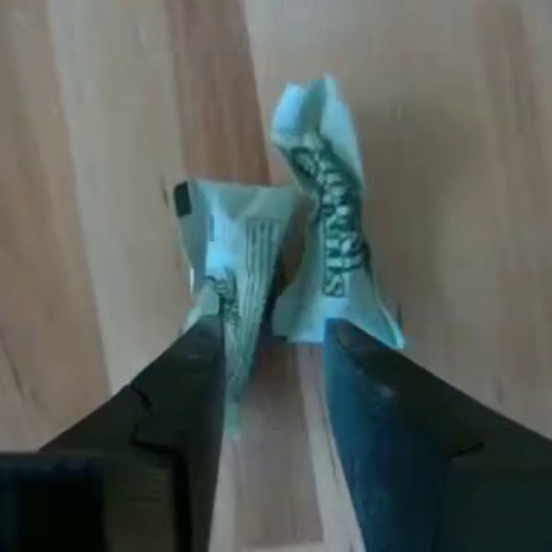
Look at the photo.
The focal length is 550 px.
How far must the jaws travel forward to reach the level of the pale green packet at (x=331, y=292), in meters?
0.005 m.

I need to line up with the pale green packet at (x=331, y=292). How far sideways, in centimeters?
Right 1.0 cm.

